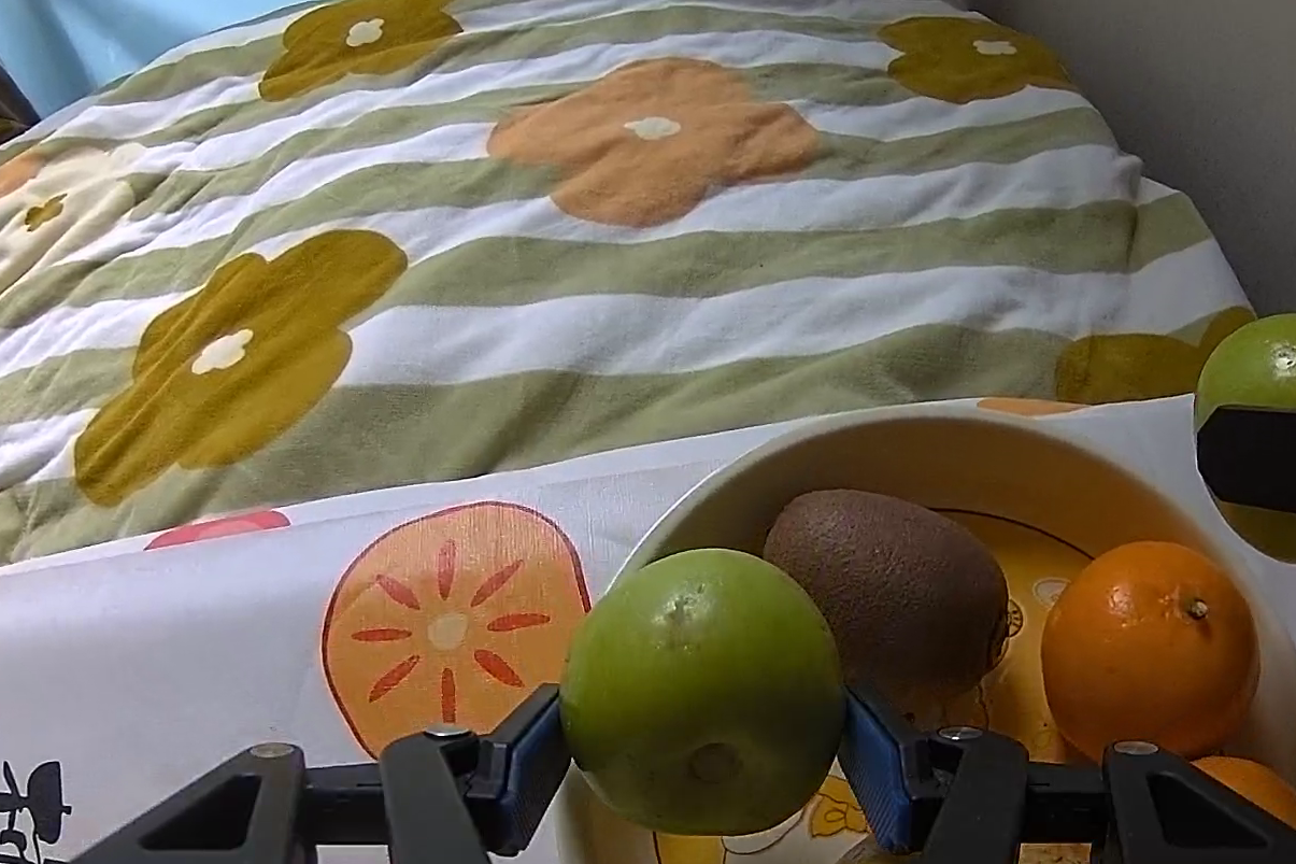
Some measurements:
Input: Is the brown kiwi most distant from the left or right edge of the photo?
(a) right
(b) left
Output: (b)
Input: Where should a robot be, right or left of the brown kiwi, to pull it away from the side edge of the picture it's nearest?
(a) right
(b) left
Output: (b)
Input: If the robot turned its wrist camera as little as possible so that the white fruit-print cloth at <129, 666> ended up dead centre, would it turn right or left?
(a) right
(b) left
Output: (b)
